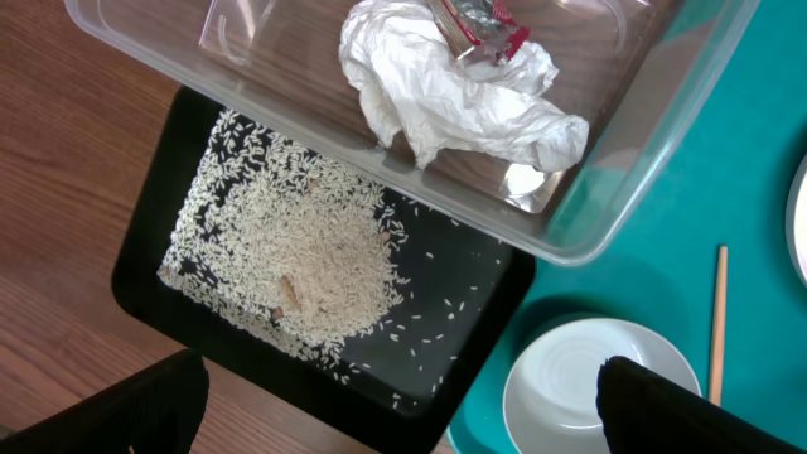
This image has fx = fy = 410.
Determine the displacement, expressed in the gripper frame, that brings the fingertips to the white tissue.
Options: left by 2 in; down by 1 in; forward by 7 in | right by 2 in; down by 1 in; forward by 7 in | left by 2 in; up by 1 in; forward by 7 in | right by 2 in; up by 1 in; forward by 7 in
right by 2 in; up by 1 in; forward by 7 in
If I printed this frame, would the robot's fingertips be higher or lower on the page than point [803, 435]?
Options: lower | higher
higher
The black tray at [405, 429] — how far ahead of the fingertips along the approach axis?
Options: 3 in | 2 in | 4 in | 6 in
6 in
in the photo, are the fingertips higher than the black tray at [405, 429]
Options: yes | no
yes
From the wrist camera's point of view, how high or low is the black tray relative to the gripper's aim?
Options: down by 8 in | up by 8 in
down by 8 in
